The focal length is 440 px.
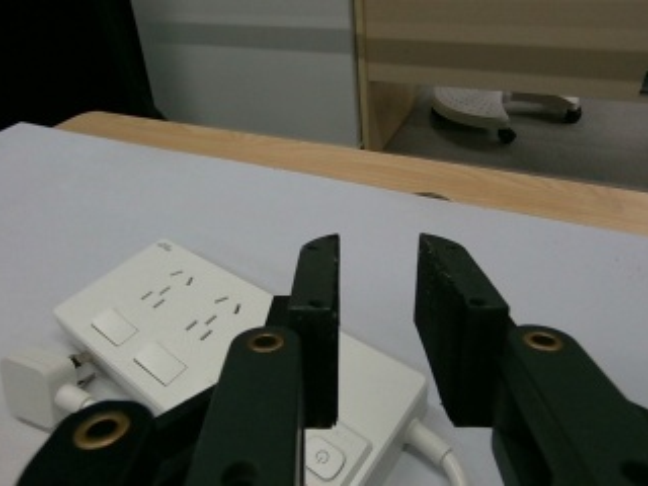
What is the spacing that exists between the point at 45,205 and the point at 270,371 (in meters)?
0.442

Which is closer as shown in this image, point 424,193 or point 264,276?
point 264,276

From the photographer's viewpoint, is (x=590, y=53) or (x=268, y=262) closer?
(x=268, y=262)

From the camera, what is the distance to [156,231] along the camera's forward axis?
368mm

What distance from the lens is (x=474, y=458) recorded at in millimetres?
200

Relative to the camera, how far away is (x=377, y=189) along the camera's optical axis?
15.12 inches

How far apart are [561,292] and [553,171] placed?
1388 mm

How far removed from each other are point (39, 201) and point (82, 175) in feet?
0.169

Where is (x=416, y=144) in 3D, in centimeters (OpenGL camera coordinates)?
(36.4, 38.6, -171.6)

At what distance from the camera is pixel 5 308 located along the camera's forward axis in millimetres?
314

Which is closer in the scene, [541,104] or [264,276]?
[264,276]

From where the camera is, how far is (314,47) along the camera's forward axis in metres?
1.365

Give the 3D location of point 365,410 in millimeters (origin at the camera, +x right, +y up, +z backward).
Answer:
(19, -76, -199)

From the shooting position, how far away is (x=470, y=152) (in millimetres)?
1627

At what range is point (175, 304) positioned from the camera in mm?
264

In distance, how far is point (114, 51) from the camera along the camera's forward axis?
3.089ft

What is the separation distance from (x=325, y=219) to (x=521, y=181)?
0.195 meters
